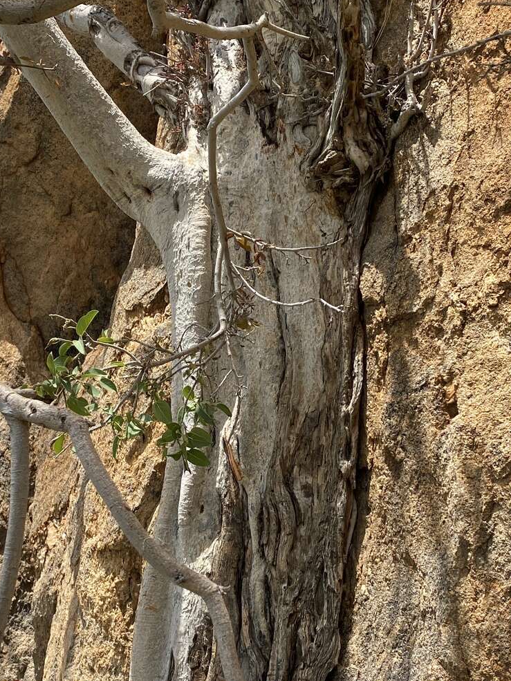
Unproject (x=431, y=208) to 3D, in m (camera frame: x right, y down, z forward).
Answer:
(0.54, -0.40, 3.42)

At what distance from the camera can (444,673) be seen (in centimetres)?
286

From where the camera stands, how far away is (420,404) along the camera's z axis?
322 centimetres

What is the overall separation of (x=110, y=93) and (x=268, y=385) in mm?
3259

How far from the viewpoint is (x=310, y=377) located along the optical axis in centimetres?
351

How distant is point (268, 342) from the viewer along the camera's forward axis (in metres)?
3.67

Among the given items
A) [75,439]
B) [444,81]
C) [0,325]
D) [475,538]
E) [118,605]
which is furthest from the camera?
[0,325]

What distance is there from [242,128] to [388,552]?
5.74ft

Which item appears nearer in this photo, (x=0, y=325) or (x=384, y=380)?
(x=384, y=380)

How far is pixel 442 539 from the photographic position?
2997 mm

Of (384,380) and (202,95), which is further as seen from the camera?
(202,95)

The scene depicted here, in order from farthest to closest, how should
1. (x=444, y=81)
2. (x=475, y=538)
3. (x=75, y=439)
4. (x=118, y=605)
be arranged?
(x=118, y=605), (x=444, y=81), (x=475, y=538), (x=75, y=439)

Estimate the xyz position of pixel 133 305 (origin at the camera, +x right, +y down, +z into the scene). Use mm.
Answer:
(-567, -156, 5020)

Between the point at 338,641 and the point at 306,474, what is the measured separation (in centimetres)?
54

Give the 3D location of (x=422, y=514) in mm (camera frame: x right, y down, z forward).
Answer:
(479, 502, 3082)

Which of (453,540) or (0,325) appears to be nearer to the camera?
(453,540)

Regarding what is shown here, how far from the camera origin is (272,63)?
3.79 m

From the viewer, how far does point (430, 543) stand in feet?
9.94

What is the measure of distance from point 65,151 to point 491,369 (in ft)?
13.1

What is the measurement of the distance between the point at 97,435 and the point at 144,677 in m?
1.51

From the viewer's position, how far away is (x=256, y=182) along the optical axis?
13.0ft

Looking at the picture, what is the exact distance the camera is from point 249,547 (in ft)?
11.1

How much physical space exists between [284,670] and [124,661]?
1.17 metres
